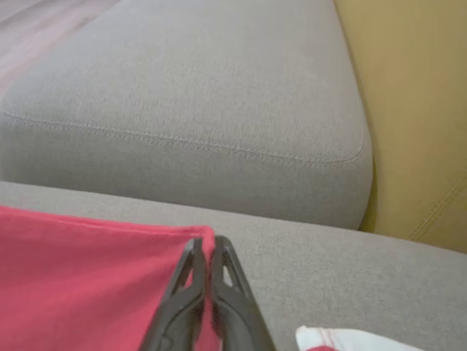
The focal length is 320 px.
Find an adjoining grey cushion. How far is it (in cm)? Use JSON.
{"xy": [191, 107], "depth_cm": 41.1}
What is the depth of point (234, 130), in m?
0.40
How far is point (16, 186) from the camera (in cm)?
29.9
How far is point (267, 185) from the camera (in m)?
0.40
